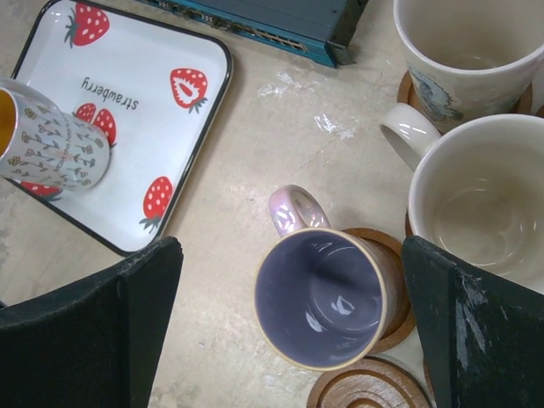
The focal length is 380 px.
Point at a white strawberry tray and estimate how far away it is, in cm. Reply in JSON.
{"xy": [134, 73], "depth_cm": 47.8}
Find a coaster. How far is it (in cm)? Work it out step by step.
Pixel: (372, 383)
Endpoints: (316, 382), (416, 382)
Apparent span = 416 - 316 = 100 px
Actual span ≈ 8.6 cm
Depth = focal length · actual span / apparent span = 380 · 8.6 / 100 = 32.7 cm
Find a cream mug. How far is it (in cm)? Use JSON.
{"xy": [514, 200], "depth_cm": 29.5}
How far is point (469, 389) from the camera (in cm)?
9.3
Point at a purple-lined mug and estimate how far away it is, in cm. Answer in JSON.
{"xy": [328, 287], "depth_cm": 34.4}
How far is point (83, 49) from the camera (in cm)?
51.7
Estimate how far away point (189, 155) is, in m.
0.429
